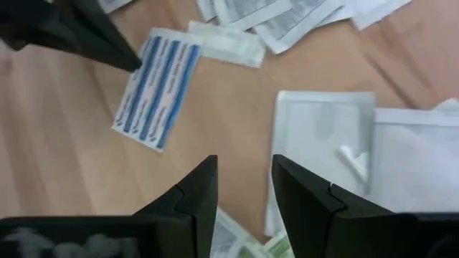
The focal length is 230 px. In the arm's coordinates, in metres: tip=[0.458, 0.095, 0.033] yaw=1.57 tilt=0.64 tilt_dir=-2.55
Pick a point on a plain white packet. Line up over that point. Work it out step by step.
Plain white packet: pixel (323, 119)
Spot straight below the gripper: (269, 168)
Gap right in the image ~ 0.033 m
Gap up in the image ~ 0.028 m
Image right, in the arm's axes = (cos(yaw), sin(yaw)) = (cos(1.57), sin(1.57)) = (0.001, 1.000)
Image up, in the arm's axes = (-sin(yaw), cos(yaw)) = (-1.000, 0.001)
Move = gap right * image right + gap up * image up = 0.033 * (0.001, 1.000) + 0.028 * (-1.000, 0.001) = (-0.028, 0.033) m
Goal = tip + move = (0.458, 0.095) + (-0.028, 0.033) = (0.430, 0.128) m
Distance to move = sqrt((-0.028)**2 + 0.033**2) = 0.043 m
Lined up before moving (within 0.02 m)? 0.043 >= 0.02, so no
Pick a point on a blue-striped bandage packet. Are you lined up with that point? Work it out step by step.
Blue-striped bandage packet: pixel (156, 88)
Spot straight below the gripper: (269, 168)
Gap right in the image ~ -0.083 m
Gap up in the image ~ 0.059 m
Image right, in the arm's axes = (cos(yaw), sin(yaw)) = (cos(1.57), sin(1.57)) = (0.001, 1.000)
Image up, in the arm's axes = (-sin(yaw), cos(yaw)) = (-1.000, 0.001)
Move = gap right * image right + gap up * image up = -0.083 * (0.001, 1.000) + 0.059 * (-1.000, 0.001) = (-0.059, -0.083) m
Goal = tip + move = (0.458, 0.095) + (-0.059, -0.083) = (0.399, 0.012) m
Distance to move = sqrt((-0.059)**2 + (-0.083)**2) = 0.102 m
Lined up (within 0.02 m)? 0.102 >= 0.02, so no
